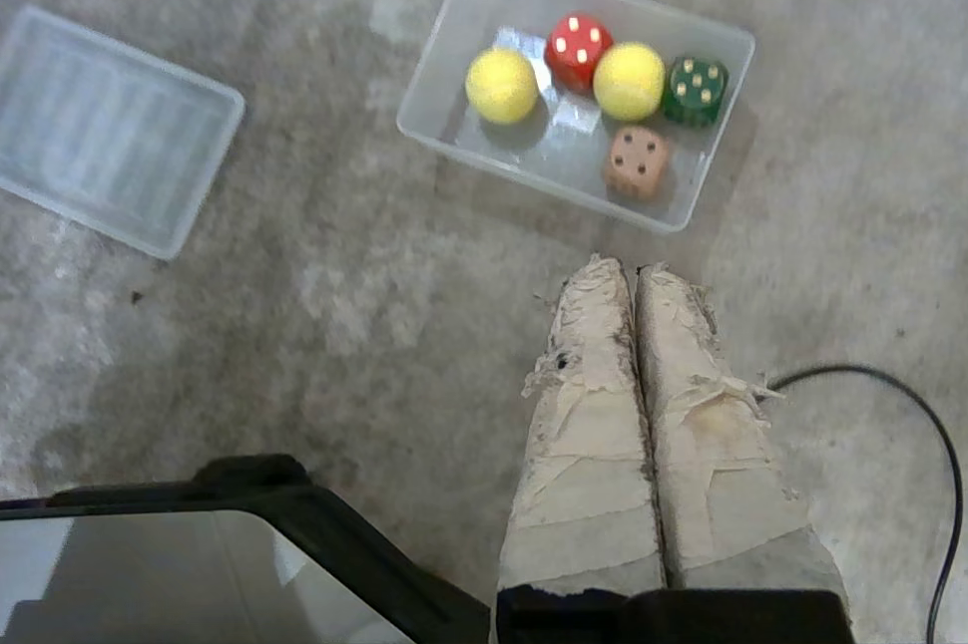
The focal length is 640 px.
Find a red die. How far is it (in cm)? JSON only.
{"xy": [579, 51], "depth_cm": 56.1}
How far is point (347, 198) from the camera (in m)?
0.626
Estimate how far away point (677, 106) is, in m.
0.559
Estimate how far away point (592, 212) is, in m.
0.605
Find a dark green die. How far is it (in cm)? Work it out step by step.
Pixel: (695, 92)
Edges: (687, 125), (701, 58)
Apparent span = sqrt((701 - 687)^2 + (125 - 58)^2) = 68 px
Physical span: about 5.7 cm
Distance from the camera = focal length * physical span / apparent span = 640 * 5.7 / 68 = 53.6 cm
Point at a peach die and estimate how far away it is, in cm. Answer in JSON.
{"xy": [638, 162], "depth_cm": 55.0}
